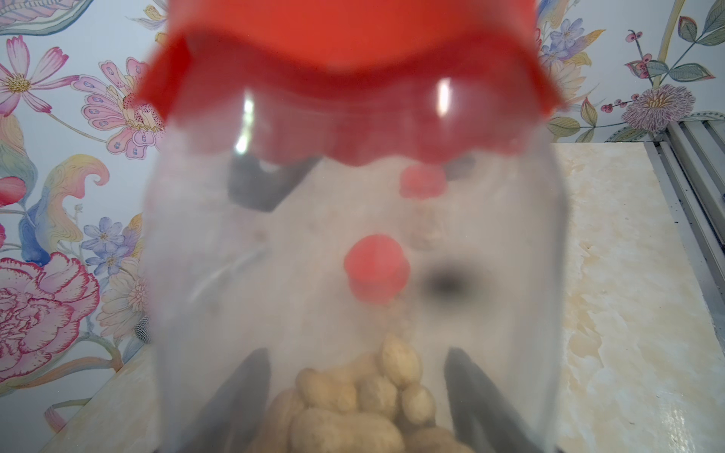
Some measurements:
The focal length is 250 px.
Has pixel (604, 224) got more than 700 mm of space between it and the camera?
no

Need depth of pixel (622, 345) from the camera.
270 mm

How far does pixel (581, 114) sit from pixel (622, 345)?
489 mm

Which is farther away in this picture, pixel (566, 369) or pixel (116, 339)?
pixel (116, 339)

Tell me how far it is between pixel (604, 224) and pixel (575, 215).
35 mm

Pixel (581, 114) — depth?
554 mm

